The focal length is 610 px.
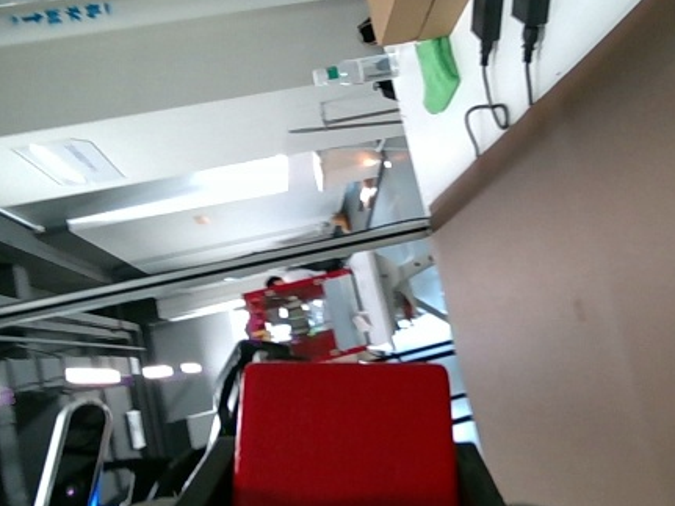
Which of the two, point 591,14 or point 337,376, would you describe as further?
point 591,14

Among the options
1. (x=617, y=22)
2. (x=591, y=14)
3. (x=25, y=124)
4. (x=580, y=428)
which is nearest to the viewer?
(x=617, y=22)

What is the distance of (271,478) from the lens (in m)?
0.139

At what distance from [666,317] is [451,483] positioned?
55.7 centimetres

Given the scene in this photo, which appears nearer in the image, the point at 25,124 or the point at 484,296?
the point at 484,296

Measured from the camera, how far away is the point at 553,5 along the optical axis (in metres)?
0.699

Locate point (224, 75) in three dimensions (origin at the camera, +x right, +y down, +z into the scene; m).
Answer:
(-0.497, -0.789, 2.749)

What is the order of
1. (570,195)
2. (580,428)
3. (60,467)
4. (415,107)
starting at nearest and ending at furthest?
(60,467) → (570,195) → (580,428) → (415,107)

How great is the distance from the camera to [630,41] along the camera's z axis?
1.860 ft

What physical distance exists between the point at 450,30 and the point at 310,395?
3.315 ft

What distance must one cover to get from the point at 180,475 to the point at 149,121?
8.913 feet

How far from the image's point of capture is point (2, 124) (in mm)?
2666

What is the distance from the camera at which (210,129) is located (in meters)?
2.989

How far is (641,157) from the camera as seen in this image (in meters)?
0.587

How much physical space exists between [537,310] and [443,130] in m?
0.454

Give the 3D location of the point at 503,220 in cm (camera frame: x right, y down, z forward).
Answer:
(27.9, -5.5, 99.6)

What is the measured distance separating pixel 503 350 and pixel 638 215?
56.7 centimetres

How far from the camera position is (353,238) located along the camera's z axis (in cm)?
142.7

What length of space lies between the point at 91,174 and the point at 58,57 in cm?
70.3

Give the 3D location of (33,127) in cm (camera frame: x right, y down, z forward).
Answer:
(-128.0, -53.1, 267.5)

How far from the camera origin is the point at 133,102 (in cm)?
271.2

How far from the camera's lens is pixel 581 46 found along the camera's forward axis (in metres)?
0.655

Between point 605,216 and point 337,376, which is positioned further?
point 605,216
